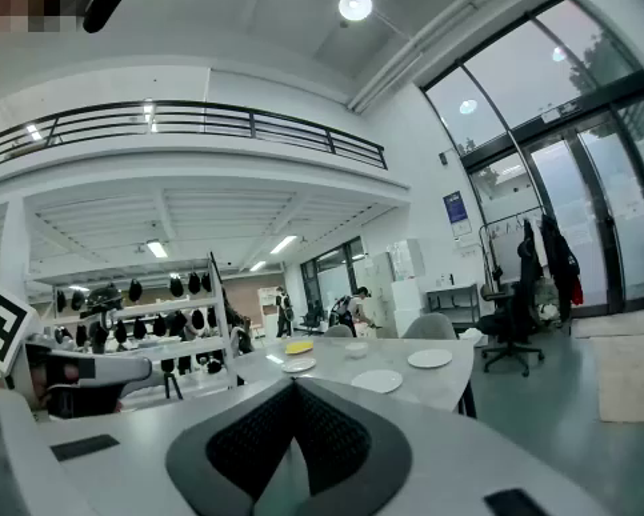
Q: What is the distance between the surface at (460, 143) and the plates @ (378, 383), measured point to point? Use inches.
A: Looks like 155.4 in.
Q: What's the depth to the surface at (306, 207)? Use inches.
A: Roughly 142.3 in.
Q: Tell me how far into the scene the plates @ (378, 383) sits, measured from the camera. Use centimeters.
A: Around 52.8 cm.
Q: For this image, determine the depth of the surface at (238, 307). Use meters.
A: It's about 4.707 m away.
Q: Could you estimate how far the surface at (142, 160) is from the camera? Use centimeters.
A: Roughly 138.8 cm.
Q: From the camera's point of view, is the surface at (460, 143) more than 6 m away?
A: No
